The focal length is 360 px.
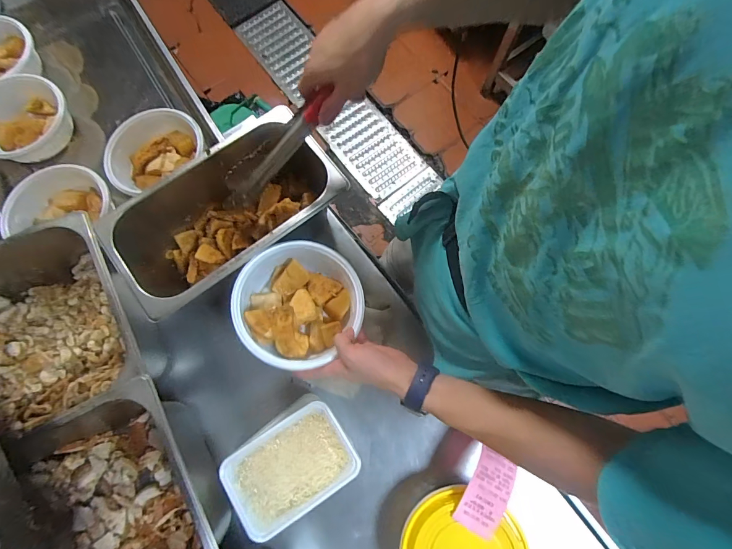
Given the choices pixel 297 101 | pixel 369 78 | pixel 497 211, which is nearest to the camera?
pixel 497 211

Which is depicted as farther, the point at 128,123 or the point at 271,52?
the point at 271,52

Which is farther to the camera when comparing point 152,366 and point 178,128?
point 178,128

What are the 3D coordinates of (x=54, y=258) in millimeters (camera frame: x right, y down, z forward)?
(-480, -24, 559)

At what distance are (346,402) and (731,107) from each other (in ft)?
1.764

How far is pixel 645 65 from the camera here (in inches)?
6.94

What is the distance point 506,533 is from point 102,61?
112.5cm

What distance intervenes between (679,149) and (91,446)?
0.735 meters

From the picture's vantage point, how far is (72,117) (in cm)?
70.9

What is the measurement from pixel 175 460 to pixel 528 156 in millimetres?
493

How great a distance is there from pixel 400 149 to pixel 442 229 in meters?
1.286

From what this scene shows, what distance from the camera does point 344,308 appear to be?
52.4 cm

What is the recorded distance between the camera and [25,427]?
1.653 ft

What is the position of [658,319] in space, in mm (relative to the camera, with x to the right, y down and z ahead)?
(151, 23, 187)

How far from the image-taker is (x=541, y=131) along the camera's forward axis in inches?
9.68

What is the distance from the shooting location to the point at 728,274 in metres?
0.158

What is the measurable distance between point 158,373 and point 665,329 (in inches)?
24.71

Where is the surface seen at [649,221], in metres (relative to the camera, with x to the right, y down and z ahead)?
(0.150, -0.028, 0.192)

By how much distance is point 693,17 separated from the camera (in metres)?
0.159

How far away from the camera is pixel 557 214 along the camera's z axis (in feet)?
0.791

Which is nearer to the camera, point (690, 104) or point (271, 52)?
point (690, 104)

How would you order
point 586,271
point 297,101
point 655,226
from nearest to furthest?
point 655,226 → point 586,271 → point 297,101

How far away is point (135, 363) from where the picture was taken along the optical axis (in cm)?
45.3
